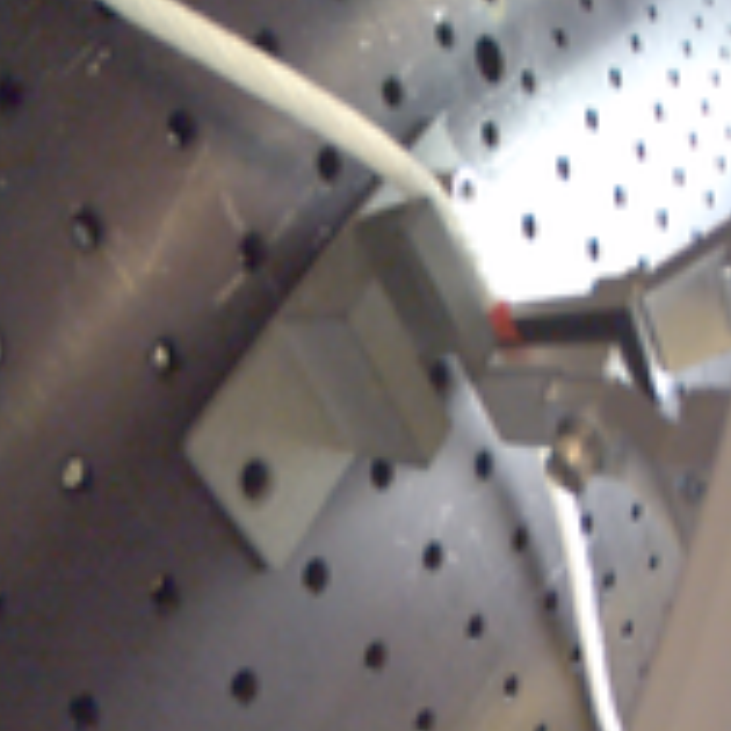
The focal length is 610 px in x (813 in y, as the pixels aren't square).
i need the depth for pixel (525, 525)
About 17.5 centimeters.
Tell me the distance between the camera and the grey clip seen at (327, 403).
About 12.9 centimeters.
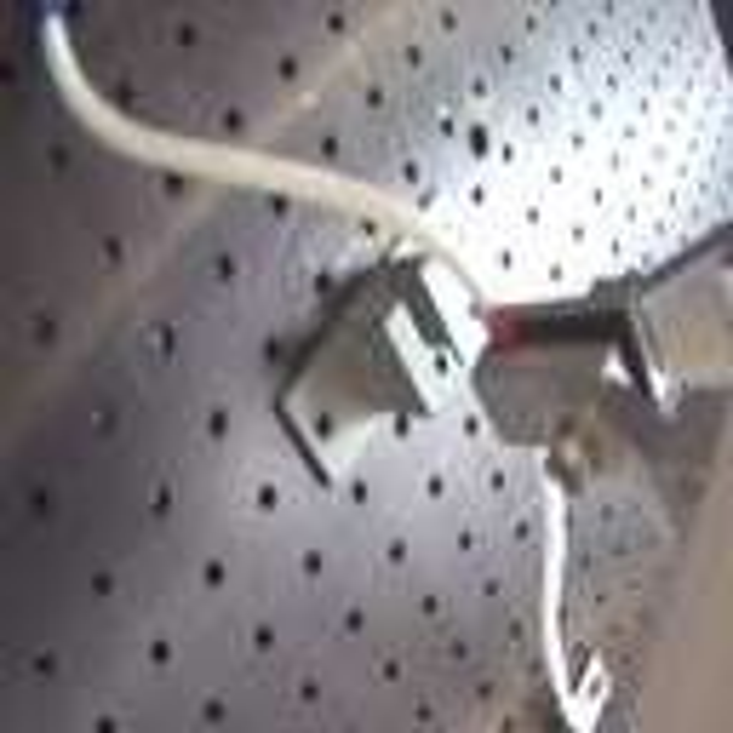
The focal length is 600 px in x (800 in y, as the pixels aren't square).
i need the depth for pixel (449, 472)
About 22.9 centimeters.
Tell me the distance between the camera and pixel (203, 203).
About 17.0 centimeters.
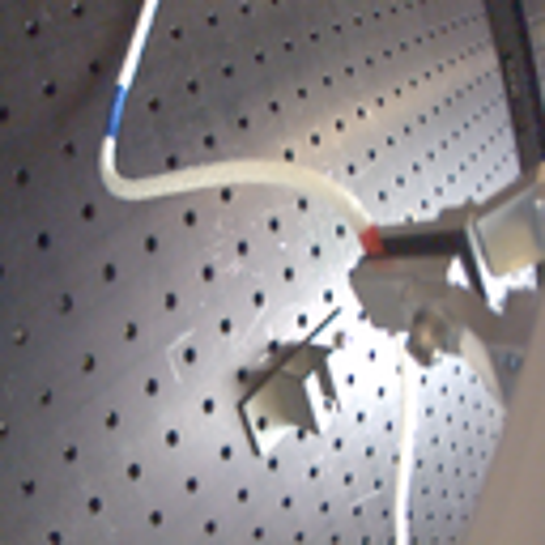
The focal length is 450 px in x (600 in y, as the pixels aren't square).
i need the depth for pixel (95, 287)
About 20.4 centimeters.
Tell me the distance between the camera and pixel (257, 146).
About 25.8 centimeters.
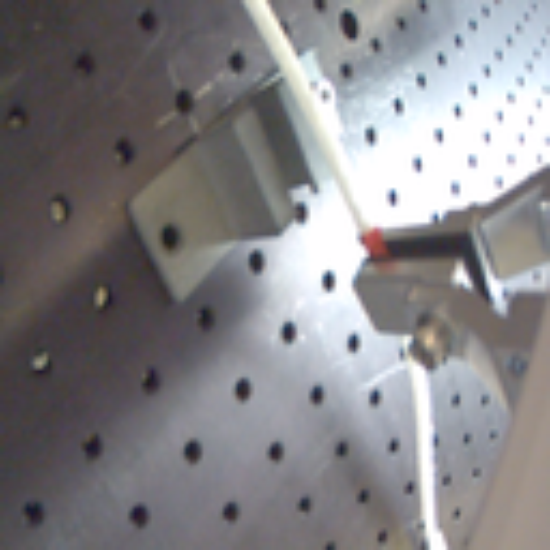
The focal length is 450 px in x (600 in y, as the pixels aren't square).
i need the depth for the grey clip seen at (216, 191)
About 14.6 centimeters.
Tell me the distance between the camera and pixel (32, 139).
About 11.6 centimeters.
